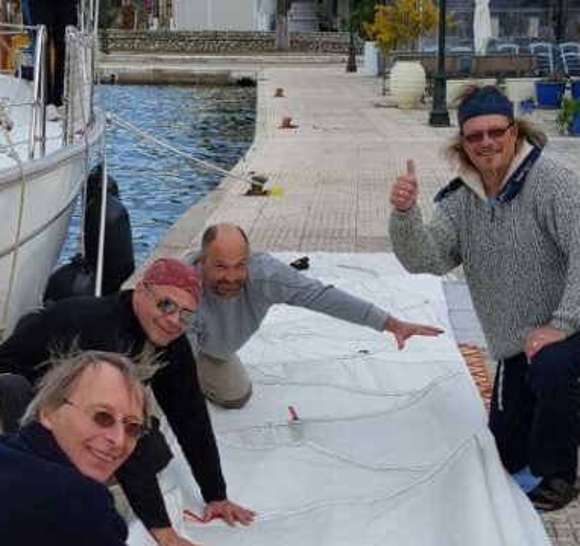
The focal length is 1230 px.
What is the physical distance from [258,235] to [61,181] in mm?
2956

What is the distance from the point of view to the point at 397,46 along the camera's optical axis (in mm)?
29334

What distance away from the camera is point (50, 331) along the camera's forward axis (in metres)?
4.56

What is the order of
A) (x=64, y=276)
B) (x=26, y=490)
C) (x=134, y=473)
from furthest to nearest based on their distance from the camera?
(x=64, y=276) > (x=134, y=473) > (x=26, y=490)

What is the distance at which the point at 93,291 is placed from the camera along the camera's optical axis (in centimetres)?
822

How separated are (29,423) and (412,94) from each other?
76.6ft

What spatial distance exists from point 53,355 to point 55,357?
23 millimetres

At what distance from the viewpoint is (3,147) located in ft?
23.9

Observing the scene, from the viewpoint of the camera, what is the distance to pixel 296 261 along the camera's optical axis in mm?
8633

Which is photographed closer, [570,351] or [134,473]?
[134,473]

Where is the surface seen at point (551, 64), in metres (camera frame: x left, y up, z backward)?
(-5.73, 4.56, -27.11)

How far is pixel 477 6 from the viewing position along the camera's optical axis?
25.3 m

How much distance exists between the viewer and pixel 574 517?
4.70 m

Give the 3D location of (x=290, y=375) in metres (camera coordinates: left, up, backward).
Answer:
(0.00, -0.53, -6.41)

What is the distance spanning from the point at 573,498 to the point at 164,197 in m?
12.3

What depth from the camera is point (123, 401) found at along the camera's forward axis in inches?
99.4

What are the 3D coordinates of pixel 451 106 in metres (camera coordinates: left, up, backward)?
(-3.25, 3.33, -24.87)

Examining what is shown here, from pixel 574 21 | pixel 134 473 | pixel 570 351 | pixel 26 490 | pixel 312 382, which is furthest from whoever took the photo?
pixel 574 21

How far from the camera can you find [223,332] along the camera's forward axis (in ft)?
18.0

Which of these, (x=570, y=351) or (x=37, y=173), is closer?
(x=570, y=351)

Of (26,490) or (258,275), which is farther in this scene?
(258,275)

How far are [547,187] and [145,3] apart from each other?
79046 mm

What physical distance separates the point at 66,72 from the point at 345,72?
31102 mm
